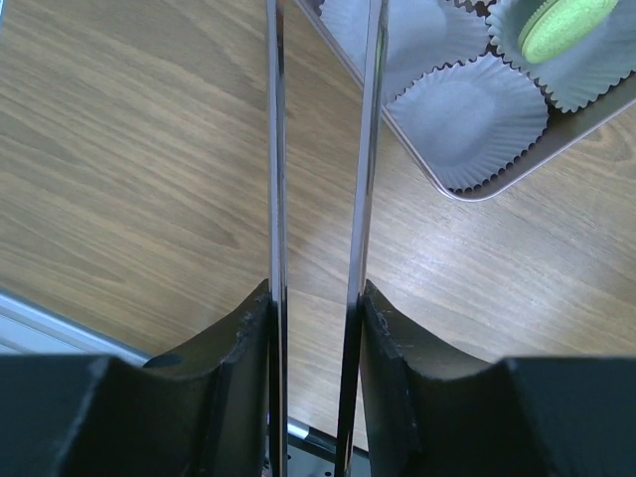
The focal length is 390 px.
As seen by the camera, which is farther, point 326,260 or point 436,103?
point 326,260

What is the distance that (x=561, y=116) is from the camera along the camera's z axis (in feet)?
0.65

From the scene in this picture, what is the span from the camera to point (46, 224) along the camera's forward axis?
10.43 inches

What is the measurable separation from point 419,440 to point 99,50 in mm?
255

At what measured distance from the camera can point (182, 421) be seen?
5.3 cm

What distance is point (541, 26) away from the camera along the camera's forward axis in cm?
17.5

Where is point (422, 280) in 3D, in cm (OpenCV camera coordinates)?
(7.0, 2.7, 27.0)

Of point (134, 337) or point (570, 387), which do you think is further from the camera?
point (134, 337)

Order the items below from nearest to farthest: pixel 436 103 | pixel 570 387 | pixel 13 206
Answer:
pixel 570 387 < pixel 436 103 < pixel 13 206

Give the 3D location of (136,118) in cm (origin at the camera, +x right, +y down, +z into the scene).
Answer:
(-11.2, -7.5, 23.4)

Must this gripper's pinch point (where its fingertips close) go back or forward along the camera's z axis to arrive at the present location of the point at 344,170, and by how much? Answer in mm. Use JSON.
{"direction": "forward", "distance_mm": 92}

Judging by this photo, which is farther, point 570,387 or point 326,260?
point 326,260

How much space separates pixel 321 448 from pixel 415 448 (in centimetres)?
31.1

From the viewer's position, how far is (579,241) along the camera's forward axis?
0.833ft

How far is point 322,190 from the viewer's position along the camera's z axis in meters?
0.25

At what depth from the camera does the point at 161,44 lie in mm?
217

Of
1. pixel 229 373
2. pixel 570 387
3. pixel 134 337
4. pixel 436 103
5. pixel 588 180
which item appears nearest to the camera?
pixel 570 387

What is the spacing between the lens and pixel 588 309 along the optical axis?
0.27m

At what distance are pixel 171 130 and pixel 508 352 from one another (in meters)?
0.28

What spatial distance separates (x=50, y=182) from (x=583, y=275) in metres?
0.36

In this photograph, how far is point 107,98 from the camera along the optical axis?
23.0cm

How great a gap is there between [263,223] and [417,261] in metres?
0.11

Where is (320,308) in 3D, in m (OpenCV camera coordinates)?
(-0.001, 0.049, 0.282)

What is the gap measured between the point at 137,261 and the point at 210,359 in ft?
0.74

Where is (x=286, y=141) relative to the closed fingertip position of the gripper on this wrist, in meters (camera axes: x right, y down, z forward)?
(-0.019, -0.078, 0.086)

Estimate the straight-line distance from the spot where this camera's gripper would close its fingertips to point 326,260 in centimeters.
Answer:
11.8

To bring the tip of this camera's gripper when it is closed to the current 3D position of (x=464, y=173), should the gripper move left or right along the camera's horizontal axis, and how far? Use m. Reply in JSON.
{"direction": "right", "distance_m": 0.078}
